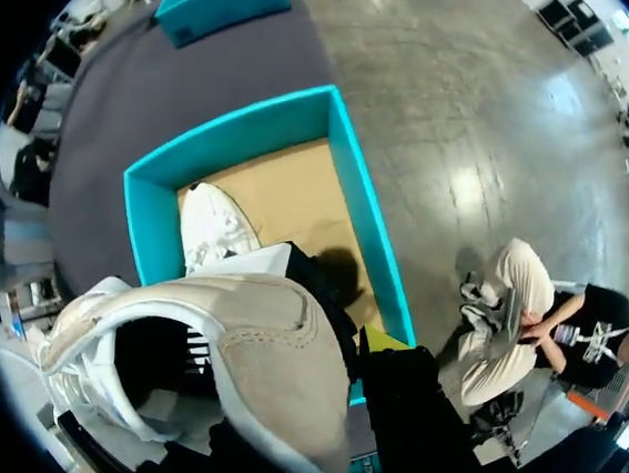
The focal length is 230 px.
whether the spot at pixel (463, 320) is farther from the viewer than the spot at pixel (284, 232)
Yep.
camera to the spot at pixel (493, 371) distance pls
66.7 cm.
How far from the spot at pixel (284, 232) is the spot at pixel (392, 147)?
103.7 cm.
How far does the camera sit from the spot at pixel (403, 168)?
115.9 cm.
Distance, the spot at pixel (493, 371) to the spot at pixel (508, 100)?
194.3 cm.
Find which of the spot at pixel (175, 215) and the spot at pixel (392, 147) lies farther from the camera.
The spot at pixel (392, 147).
